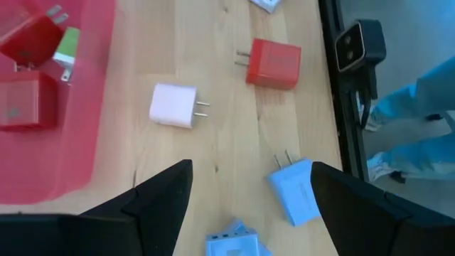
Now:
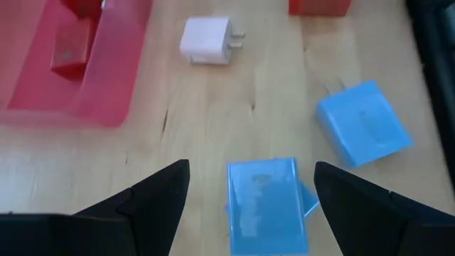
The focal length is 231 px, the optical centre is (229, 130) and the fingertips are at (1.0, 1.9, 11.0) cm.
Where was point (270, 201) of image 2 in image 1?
out of view
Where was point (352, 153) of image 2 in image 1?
[293, 215]
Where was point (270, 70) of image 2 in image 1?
[230, 135]
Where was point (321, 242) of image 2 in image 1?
out of view
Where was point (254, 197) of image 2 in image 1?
out of view
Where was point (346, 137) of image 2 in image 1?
[291, 203]
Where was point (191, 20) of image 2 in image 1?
[160, 86]
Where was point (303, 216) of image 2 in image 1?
out of view
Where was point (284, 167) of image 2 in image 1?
[250, 242]
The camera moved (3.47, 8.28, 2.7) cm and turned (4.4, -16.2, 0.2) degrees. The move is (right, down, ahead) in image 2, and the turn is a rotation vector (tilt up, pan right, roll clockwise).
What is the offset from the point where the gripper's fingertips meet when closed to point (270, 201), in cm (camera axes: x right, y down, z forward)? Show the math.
Match in image 1: out of view, so can't triangulate
Depth ≈ 13.4 cm
Right of the camera = (x - centre x) · depth / focal length = (270 - 229) · 13.4 / 231 = 2.4 cm
Down from the camera = (y - centre y) · depth / focal length = (201 - 130) · 13.4 / 231 = 4.1 cm
Offset = (right, down, depth) - fingertips = (2.4, 4.1, 13.4) - (1.0, 1.9, 11.0) = (1.4, 2.2, 2.4) cm
Between the fingers? no
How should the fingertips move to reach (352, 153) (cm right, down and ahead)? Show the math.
Match in image 1: (293, 215)
Lens distortion: small
Corrected for the turn = (293, 215) rotated by (-4.4, 16.2, -0.2) degrees = (376, 249)
Parallax in y = 249 - 153 = 96 px
Pixels from centre = 249 - 130 = 119 px
Depth = (focal length · move down - pixels from centre · move ahead) / parallax = (231 · 8.28 - 119 · 2.7) / 96 = (1912.68 - 321.3) / 96 = 1591.38 / 96 = 16.6 cm
Right of the camera = (x - centre x) · depth / focal length = (352 - 229) · 16.6 / 231 = 8.8 cm
Down from the camera = (y - centre y) · depth / focal length = (153 - 130) · 16.6 / 231 = 1.7 cm
Offset = (right, down, depth) - fingertips = (8.8, 1.7, 16.6) - (1.0, 1.9, 11.0) = (7.8, -0.2, 5.6) cm
Between the fingers? no
